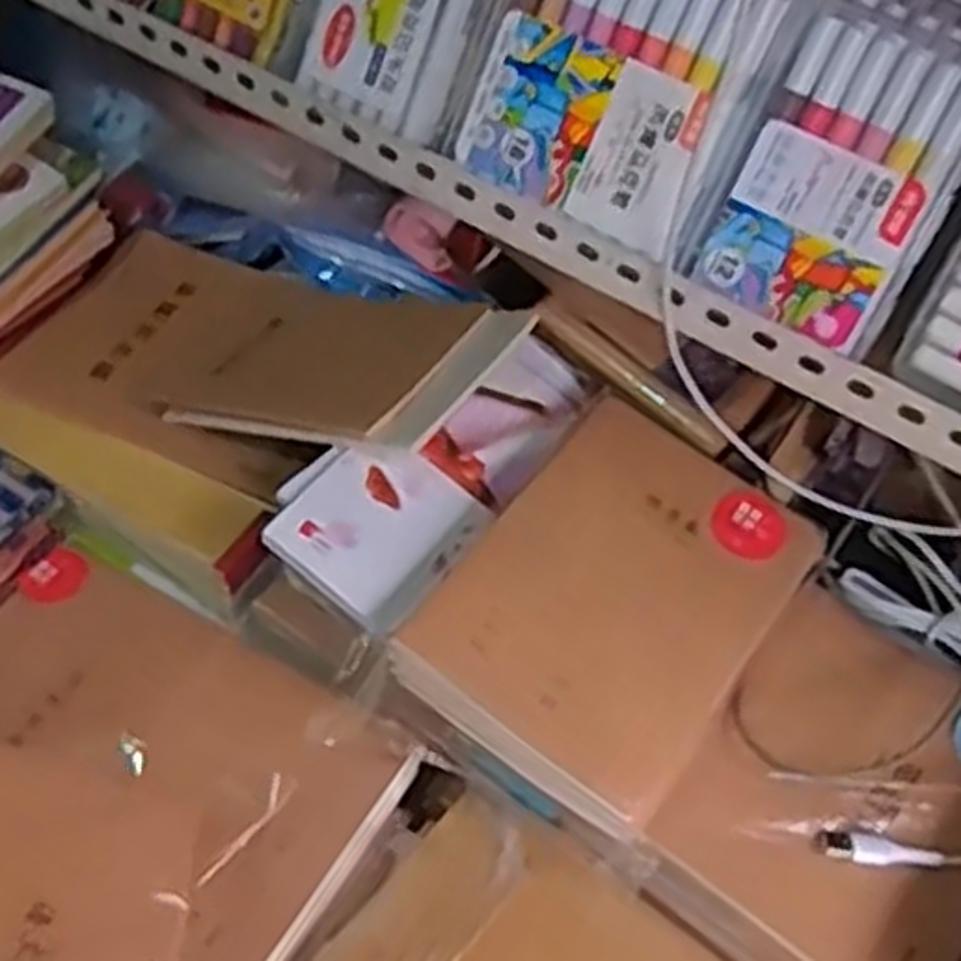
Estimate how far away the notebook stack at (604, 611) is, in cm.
65.0
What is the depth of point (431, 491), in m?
0.70
